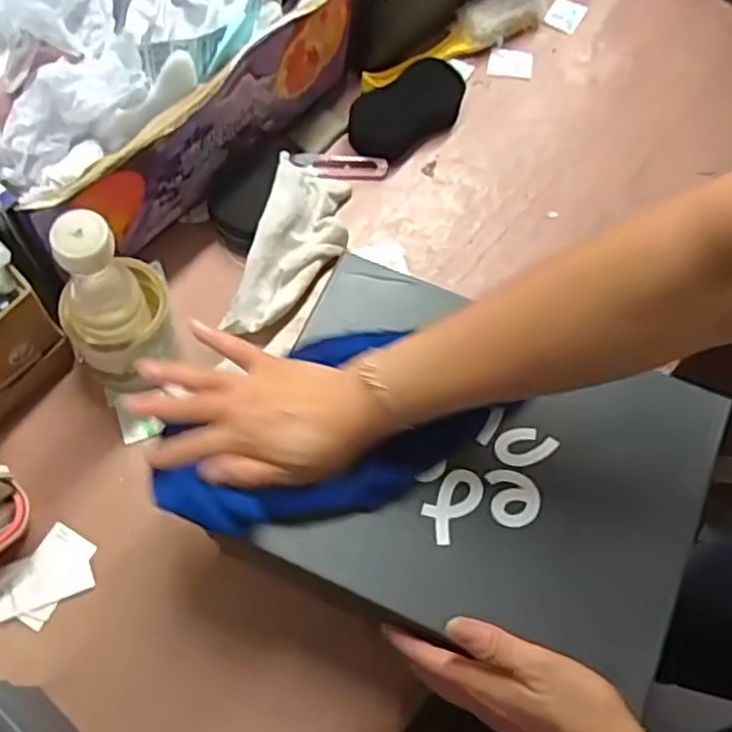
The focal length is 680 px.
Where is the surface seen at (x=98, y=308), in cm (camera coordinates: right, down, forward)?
(-20.5, -4.4, 50.5)

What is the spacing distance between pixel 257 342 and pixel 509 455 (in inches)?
10.15

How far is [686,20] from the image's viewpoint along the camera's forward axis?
856 millimetres

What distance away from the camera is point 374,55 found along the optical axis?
29.80 inches

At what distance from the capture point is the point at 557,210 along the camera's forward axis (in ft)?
2.381

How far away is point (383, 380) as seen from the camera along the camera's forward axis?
0.431m

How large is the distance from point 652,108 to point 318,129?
0.356 meters

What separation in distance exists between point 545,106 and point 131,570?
634 mm

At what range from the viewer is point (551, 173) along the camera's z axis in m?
0.746

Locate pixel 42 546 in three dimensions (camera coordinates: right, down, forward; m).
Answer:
(-0.267, 0.149, 0.520)

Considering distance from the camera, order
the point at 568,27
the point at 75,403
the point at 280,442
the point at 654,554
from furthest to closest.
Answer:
the point at 568,27 → the point at 75,403 → the point at 654,554 → the point at 280,442

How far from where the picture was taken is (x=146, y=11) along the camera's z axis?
58.4cm

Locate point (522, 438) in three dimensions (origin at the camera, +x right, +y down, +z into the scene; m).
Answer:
(0.106, 0.053, 0.493)

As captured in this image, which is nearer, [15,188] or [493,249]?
[15,188]

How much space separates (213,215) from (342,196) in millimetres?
128

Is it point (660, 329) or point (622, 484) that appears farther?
point (622, 484)

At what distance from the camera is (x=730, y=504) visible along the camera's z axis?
1.254 meters

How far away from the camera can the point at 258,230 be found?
627 millimetres

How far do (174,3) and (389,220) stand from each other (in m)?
0.269

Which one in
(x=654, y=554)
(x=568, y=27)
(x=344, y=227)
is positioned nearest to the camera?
(x=654, y=554)

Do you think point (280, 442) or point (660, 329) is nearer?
point (660, 329)

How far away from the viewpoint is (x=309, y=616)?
19.89 inches

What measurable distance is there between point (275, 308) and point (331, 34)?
0.894 ft
